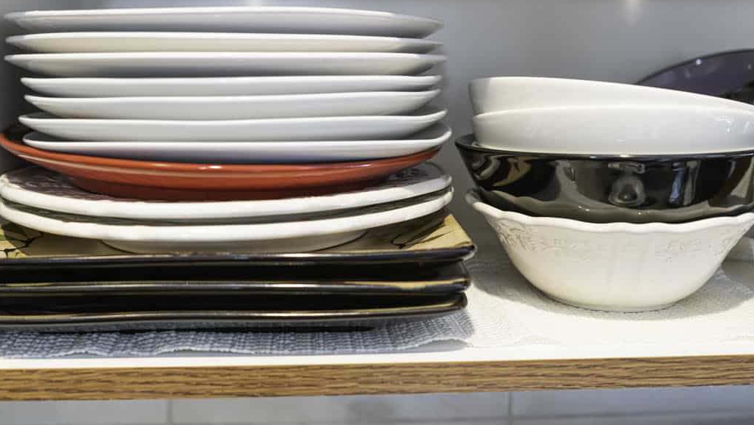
- larger camera distance the ceramic mug located at (x=743, y=80) or the white dinner plate located at (x=111, y=206): ceramic mug
- the black bowl located at (x=625, y=183) depth (from camera) (centimeters): 56
- the white bowl located at (x=617, y=257) camera distance (centimeters): 58
- the point at (x=145, y=134) distance from lens (centimeters): 56
- Euclidean distance the ceramic mug located at (x=743, y=80) to the white bowl located at (x=617, y=257) (centimeters): 23
- the point at (x=42, y=338) z distance from camera (centimeters): 56
